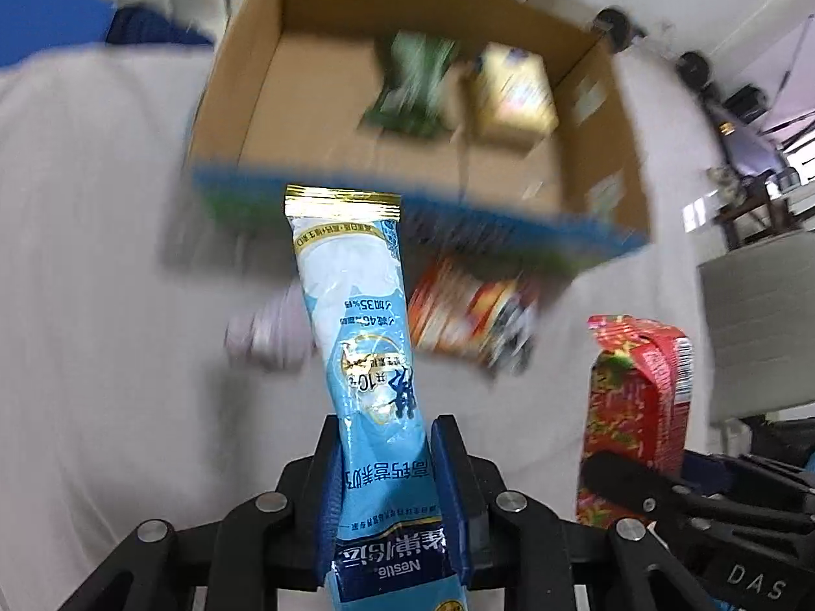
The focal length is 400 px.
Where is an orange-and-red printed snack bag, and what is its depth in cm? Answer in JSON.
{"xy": [464, 312], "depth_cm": 31.8}
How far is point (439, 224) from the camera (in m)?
0.28
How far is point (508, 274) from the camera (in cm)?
33.7
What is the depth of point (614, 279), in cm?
37.0
